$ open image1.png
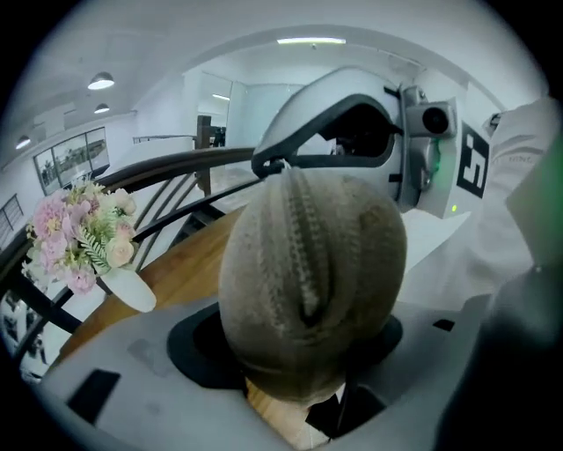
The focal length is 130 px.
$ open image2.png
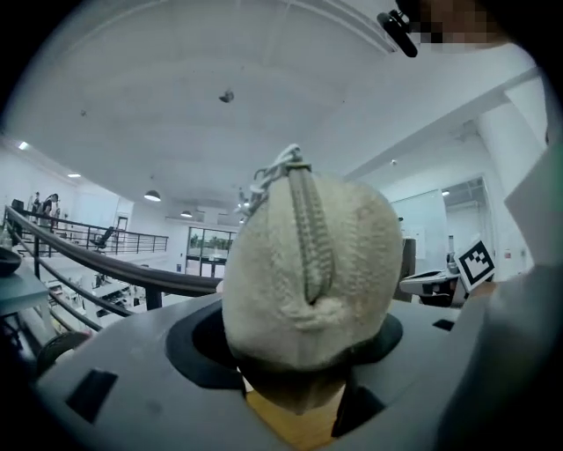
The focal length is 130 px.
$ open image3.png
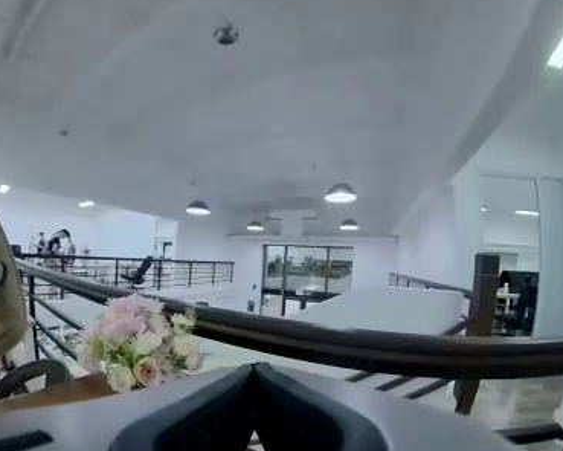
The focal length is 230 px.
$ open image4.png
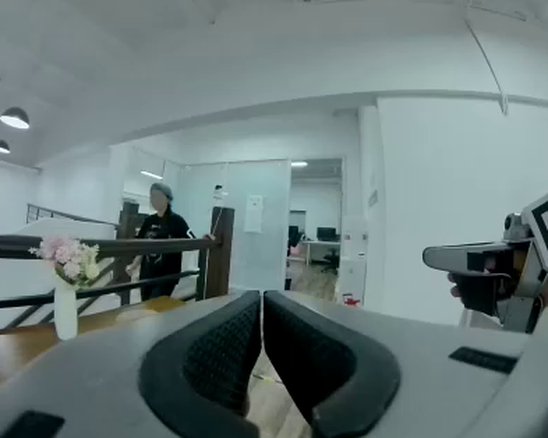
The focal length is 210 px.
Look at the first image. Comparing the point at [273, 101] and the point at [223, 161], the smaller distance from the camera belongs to the point at [223, 161].
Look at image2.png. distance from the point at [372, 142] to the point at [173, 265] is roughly 24.4ft
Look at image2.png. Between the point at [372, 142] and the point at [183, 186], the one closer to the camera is the point at [372, 142].
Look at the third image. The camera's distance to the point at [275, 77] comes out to 9.2ft.
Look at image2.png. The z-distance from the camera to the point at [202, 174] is 12.8ft.
